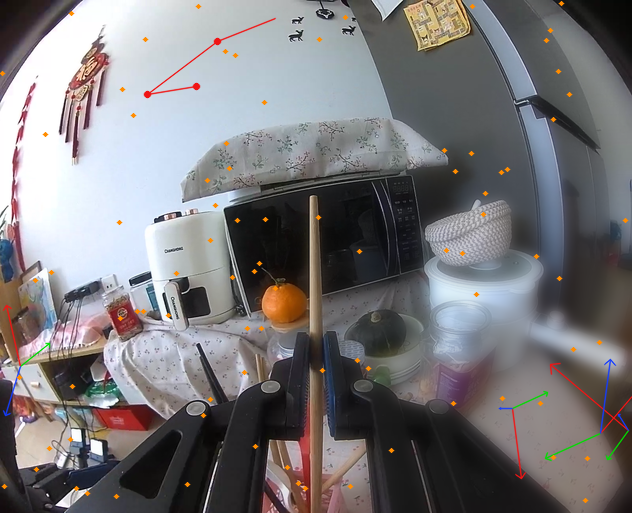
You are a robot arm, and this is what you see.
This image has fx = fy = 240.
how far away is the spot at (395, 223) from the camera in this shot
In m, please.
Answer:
0.538 metres
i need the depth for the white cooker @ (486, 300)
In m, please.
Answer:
0.289 metres
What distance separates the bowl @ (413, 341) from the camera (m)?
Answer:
0.404 metres
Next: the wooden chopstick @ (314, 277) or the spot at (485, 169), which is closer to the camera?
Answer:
the wooden chopstick @ (314, 277)
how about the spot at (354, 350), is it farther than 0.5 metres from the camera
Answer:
no
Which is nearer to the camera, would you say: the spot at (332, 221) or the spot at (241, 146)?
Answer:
the spot at (241, 146)
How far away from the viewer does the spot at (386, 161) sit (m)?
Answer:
0.480 metres
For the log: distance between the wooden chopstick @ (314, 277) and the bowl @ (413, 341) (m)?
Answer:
0.326 metres
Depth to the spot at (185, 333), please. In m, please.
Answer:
0.544 metres
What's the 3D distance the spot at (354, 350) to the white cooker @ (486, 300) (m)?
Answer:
0.208 metres
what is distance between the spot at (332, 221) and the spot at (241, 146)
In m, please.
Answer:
0.252 metres
